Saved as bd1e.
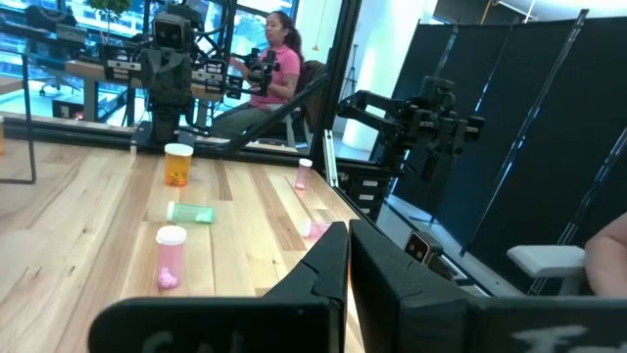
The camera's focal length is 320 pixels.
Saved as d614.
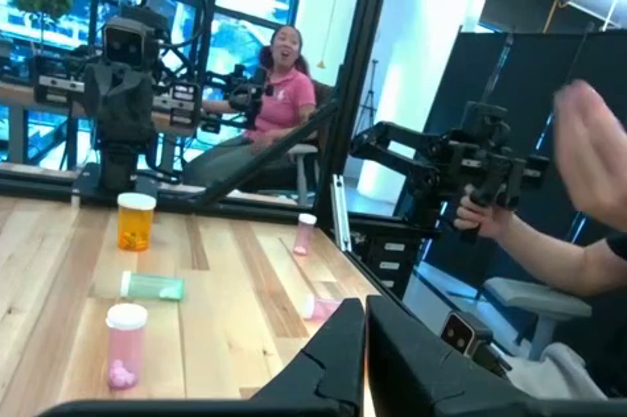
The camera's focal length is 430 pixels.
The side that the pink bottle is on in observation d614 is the left.
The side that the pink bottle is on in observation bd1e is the left.
